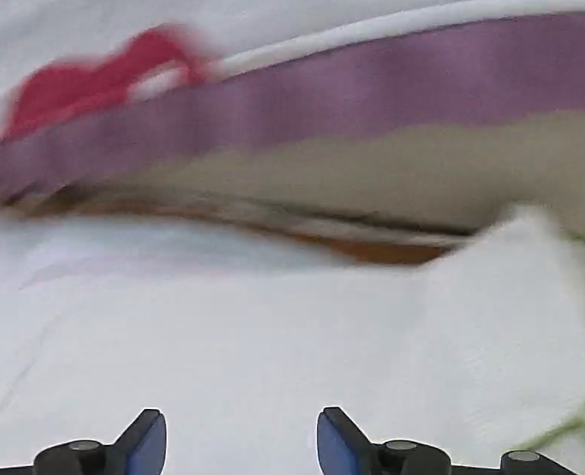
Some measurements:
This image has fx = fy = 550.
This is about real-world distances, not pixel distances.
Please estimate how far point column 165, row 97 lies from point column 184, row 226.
Just about 81 millimetres.

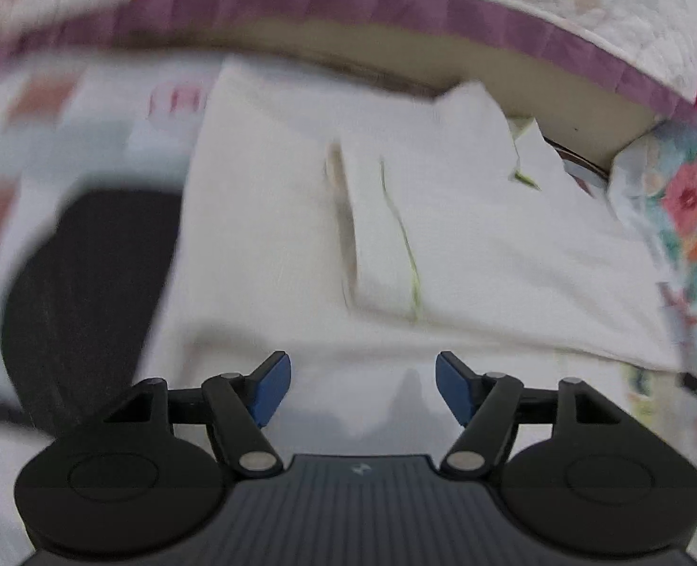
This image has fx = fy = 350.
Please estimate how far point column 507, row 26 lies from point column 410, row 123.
Just about 149 millimetres.

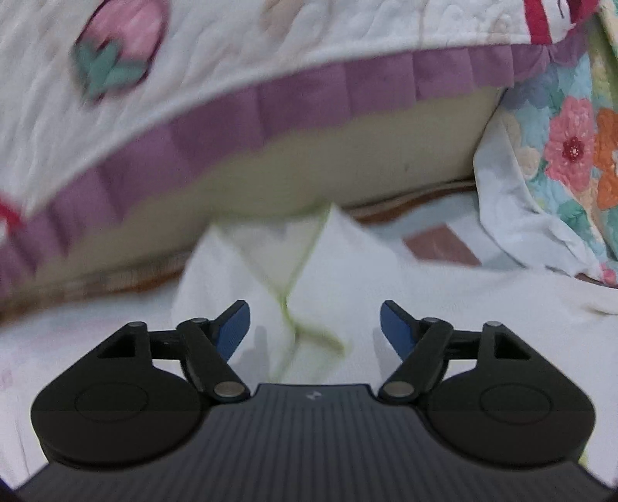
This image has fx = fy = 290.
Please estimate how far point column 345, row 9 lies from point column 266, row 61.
Just about 75 millimetres.

